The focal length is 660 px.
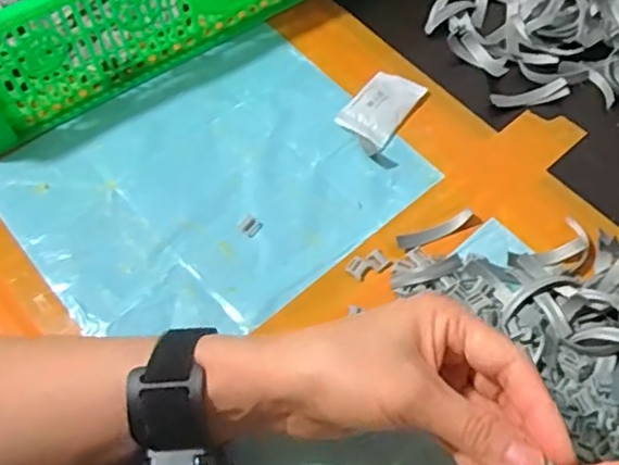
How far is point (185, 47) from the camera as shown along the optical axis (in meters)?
0.52

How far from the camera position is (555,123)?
467mm

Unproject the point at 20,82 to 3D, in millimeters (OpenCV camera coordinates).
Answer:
(-195, -101, 447)

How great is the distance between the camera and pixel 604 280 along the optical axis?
1.266 feet

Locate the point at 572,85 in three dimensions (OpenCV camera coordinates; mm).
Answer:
(191, -107, 482)

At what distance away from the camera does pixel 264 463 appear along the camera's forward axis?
13.83 inches

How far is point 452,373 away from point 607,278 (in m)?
0.14

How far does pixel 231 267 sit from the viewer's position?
0.41 metres

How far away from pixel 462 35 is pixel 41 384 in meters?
0.38

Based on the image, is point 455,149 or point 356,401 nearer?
point 356,401

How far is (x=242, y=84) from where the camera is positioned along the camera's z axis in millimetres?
497

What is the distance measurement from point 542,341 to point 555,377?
0.067 ft

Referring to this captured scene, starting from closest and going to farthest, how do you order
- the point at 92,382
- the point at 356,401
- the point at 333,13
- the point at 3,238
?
1. the point at 356,401
2. the point at 92,382
3. the point at 3,238
4. the point at 333,13

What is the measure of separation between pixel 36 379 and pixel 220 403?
0.309 ft

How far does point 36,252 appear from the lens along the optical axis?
1.383ft

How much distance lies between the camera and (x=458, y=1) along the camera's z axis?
1.731ft

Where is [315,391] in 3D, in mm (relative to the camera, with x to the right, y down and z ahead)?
(3, 68, 285)

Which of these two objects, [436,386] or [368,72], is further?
[368,72]

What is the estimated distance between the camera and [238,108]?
1.585ft

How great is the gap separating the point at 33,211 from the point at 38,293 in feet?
0.21

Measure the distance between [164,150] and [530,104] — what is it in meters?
0.26

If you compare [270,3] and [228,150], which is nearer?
[228,150]

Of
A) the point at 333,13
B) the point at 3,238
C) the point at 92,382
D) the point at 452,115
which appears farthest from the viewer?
the point at 333,13
